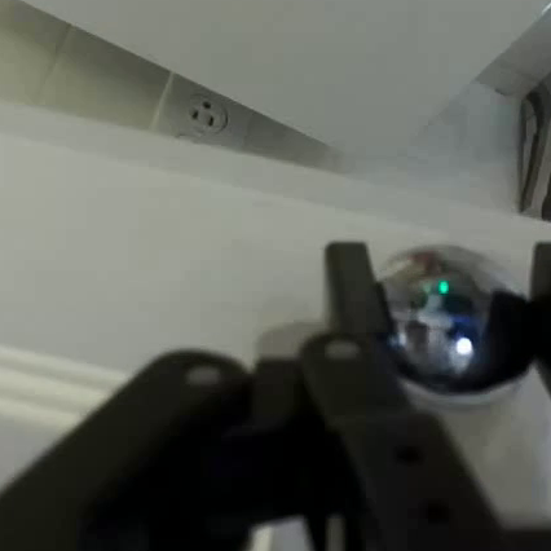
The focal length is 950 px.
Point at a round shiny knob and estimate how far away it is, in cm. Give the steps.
Pixel: (441, 280)
Opposite edges: (430, 248), (475, 402)
Apparent span = √((475 − 430)² + (402 − 248)²) = 160 px
Actual span ≈ 3.0 cm
Distance from the camera = focal length × actual span / apparent span = 950 × 3.0 / 160 = 17.8 cm
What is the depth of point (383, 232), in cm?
19.4
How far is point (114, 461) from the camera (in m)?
0.102
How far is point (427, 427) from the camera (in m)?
0.101
